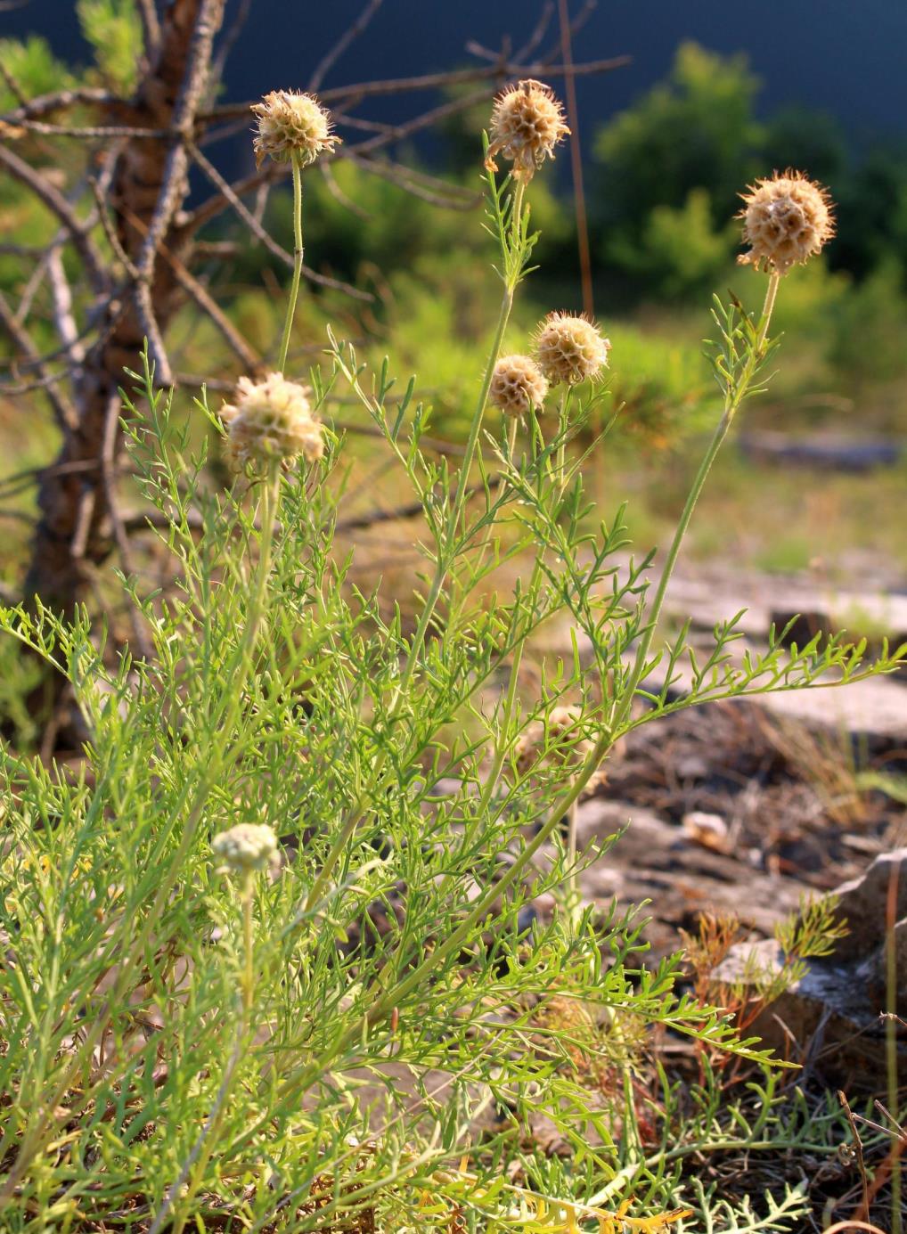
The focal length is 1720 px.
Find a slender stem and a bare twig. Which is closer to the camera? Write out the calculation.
Slender stem: at (438, 576), depth ≈ 43.2 cm
Bare twig: at (432, 82), depth ≈ 69.4 cm
Compare the depths: 43.2 < 69.4
Answer: slender stem
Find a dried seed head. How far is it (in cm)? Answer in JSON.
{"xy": [785, 221], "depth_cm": 42.8}
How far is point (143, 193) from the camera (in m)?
0.722
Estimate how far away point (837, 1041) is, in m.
0.557
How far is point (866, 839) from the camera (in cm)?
73.2
